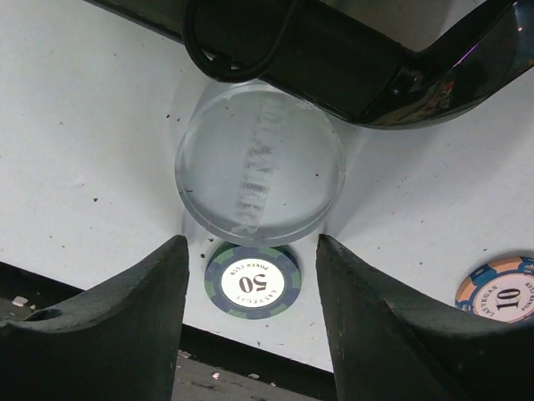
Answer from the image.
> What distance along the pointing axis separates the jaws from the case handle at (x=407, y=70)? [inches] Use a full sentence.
In the pointing direction, the distance still to close between the jaws and the case handle at (x=407, y=70) is 0.3 inches.
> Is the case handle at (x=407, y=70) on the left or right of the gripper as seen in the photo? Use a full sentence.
From the hand's current position, the case handle at (x=407, y=70) is to the right.
